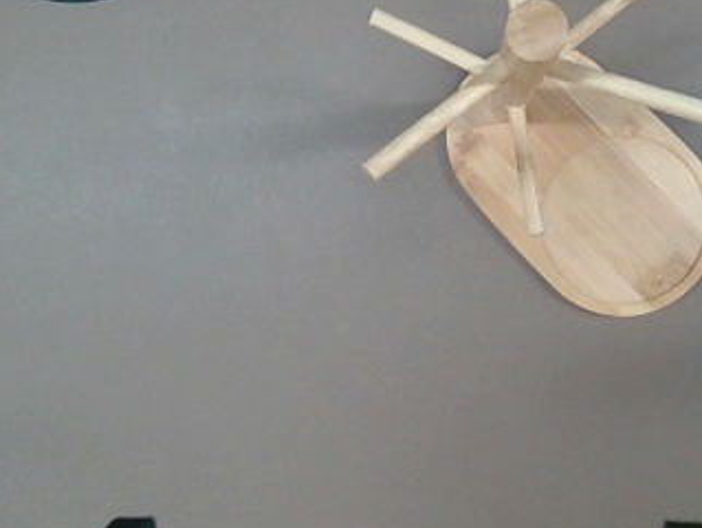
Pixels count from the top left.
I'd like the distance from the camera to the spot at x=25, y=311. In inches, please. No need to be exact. 26 in.
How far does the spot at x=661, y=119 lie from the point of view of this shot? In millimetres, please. 583 mm.
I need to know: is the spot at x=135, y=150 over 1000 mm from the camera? No.
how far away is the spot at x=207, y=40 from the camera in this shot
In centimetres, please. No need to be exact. 63 cm.
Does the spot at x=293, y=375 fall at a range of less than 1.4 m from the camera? Yes.
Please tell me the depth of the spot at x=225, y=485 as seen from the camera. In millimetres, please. 651 mm.
